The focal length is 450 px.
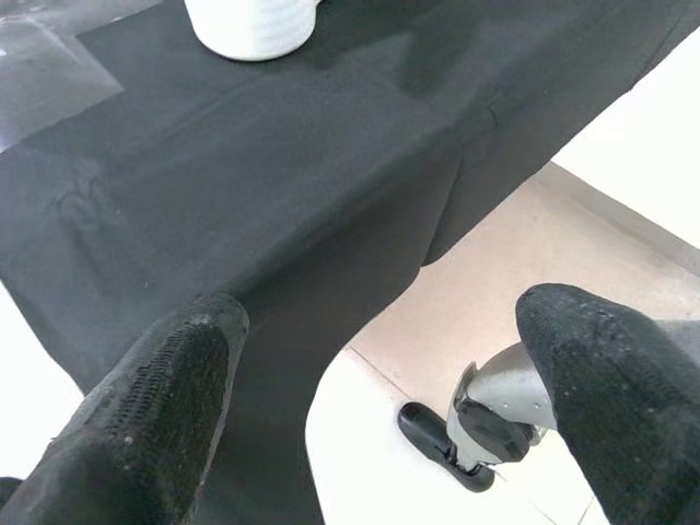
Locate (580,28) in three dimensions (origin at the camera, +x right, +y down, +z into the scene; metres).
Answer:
(0.130, -0.133, 0.254)

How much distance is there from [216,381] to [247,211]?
4.38 inches

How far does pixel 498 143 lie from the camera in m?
0.25

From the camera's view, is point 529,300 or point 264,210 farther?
point 264,210

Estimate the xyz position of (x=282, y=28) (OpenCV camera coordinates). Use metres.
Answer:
(-0.034, -0.112, 0.214)

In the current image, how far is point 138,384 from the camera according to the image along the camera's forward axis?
0.213 ft

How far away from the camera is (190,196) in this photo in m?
0.18

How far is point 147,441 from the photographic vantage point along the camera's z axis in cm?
6.0

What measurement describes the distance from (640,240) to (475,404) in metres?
0.73

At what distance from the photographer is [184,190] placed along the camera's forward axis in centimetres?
18.4

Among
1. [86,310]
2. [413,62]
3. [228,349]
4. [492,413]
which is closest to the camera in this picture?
[228,349]

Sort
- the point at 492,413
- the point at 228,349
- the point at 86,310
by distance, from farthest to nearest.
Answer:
the point at 492,413 > the point at 86,310 > the point at 228,349

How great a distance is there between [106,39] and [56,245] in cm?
11.2

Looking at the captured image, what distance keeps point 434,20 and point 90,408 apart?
24.8cm

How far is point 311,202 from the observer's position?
18.5 centimetres

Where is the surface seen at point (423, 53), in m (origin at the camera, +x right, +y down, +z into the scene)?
(0.036, -0.107, 0.230)

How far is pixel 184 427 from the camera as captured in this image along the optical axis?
0.07 meters

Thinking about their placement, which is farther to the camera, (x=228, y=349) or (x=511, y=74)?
(x=511, y=74)

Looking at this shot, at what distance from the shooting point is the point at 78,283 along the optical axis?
16.7cm

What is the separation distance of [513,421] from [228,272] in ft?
1.39

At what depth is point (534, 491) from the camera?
801 millimetres

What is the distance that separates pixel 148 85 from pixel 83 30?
0.158 ft

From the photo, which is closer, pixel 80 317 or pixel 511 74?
pixel 80 317
